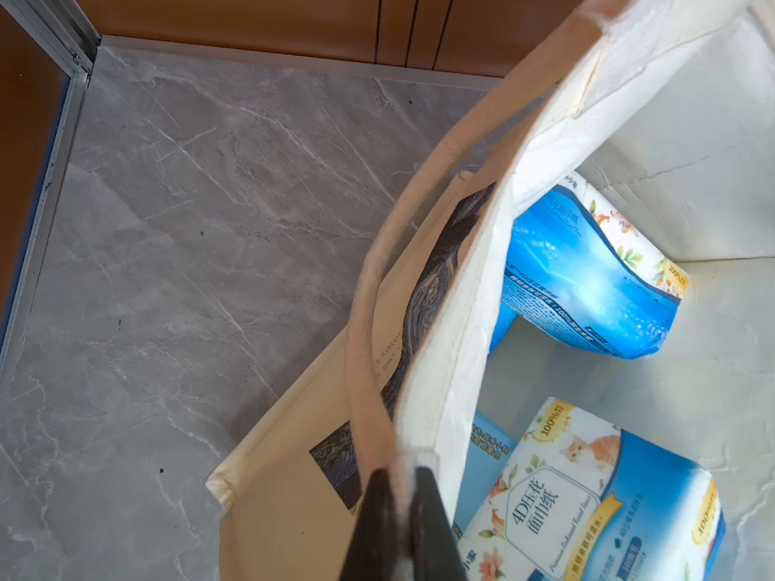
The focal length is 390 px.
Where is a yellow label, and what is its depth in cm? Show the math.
Pixel: (701, 532)
Endpoints: (697, 544), (716, 489)
Size in the image = √((716 − 697)² + (544 − 489)²) = 58 px
Actual size ≈ 2.7 cm
Depth = focal length × actual size ÷ size in the image = 390 × 2.7 ÷ 58 = 18.2 cm
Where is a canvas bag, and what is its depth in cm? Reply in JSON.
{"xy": [732, 108], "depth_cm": 18.5}
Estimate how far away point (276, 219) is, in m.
0.40
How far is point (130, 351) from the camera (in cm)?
35.0
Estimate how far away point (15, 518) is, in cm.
31.0
